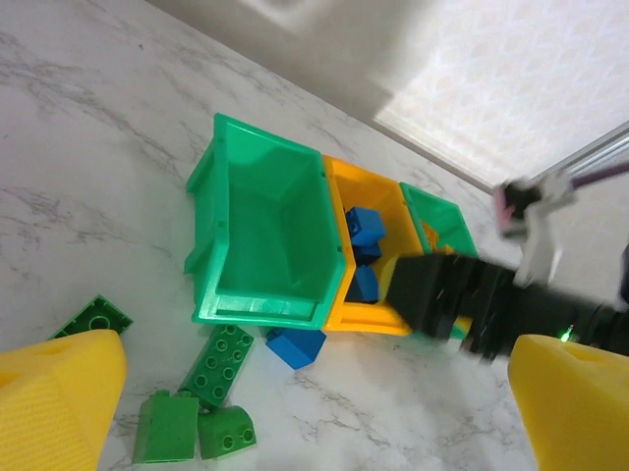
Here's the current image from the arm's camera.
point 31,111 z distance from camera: 0.33m
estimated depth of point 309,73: 0.61m
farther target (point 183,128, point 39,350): point 183,128
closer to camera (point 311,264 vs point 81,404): point 81,404
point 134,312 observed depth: 0.30m
